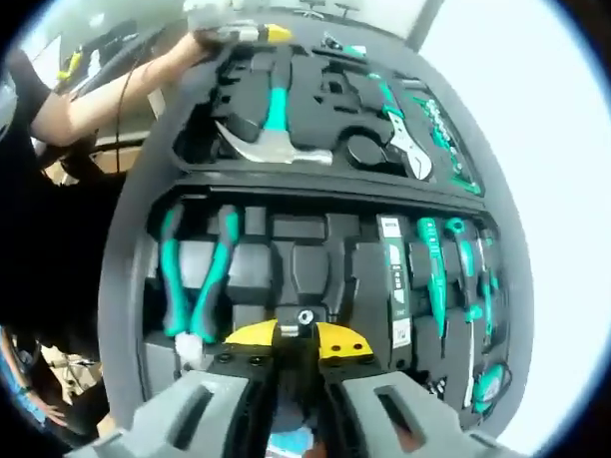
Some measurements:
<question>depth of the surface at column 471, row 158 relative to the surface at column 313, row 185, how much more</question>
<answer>Approximately 75 mm.</answer>
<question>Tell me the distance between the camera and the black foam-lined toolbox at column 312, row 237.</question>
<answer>Approximately 170 mm.</answer>
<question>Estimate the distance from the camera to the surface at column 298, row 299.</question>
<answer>Approximately 141 mm.</answer>
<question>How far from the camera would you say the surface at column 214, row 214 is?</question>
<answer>Approximately 152 mm.</answer>
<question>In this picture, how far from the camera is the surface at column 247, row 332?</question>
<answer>Approximately 89 mm.</answer>
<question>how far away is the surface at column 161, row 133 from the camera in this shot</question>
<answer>Approximately 193 mm.</answer>
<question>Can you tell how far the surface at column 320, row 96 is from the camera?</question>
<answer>Approximately 200 mm.</answer>
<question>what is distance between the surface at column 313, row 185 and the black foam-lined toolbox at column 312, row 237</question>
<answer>Approximately 43 mm.</answer>
